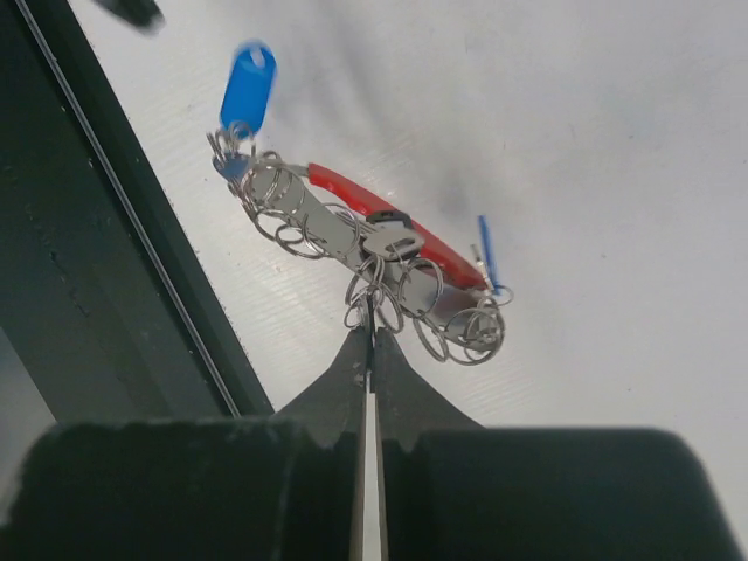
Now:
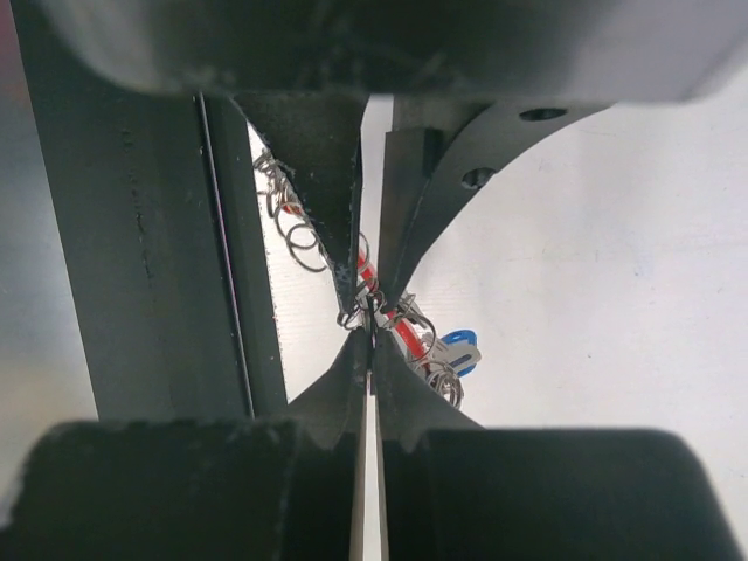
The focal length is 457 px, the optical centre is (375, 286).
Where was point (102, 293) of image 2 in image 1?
[48, 349]
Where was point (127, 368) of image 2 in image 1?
[100, 420]
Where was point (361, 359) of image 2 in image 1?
on the gripper
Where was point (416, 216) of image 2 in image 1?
moved
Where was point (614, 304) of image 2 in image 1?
[614, 183]
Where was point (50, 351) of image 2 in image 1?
[20, 424]
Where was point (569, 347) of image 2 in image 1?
[576, 252]
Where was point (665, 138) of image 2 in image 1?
out of view
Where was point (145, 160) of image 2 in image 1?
[39, 194]
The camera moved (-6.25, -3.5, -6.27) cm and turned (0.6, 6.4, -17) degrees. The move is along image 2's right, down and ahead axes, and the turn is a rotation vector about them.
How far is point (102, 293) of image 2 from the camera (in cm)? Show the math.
Match in image 1: (48, 349)
Lens distortion: small
With the camera's turn undone = (48, 349) rotated by (-0.6, -6.4, 17) degrees = (-41, 244)
Parallax in x = -41 − 102 = -143 px
Pixels from centre = -41 − 375 = -416 px
Depth = (focal length × move right − pixels from centre × move ahead) ÷ parallax = (457 × (-6.25) − (-416) × (-6.27)) ÷ (-143) = (-2856.25 − 2608.32) ÷ (-143) = -5464.57 ÷ (-143) = 38.2 cm
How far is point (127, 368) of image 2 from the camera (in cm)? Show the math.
Match in image 1: (100, 420)
Lens distortion: small
With the camera's turn undone = (100, 420) rotated by (-0.6, -6.4, 17) degrees = (-6, 335)
Parallax in x = -6 − 127 = -133 px
Pixels from centre = -6 − 375 = -381 px
Depth = (focal length × move right − pixels from centre × move ahead) ÷ parallax = (457 × (-6.25) − (-381) × (-6.27)) ÷ (-133) = (-2856.25 − 2388.87) ÷ (-133) = -5245.12 ÷ (-133) = 39.4 cm
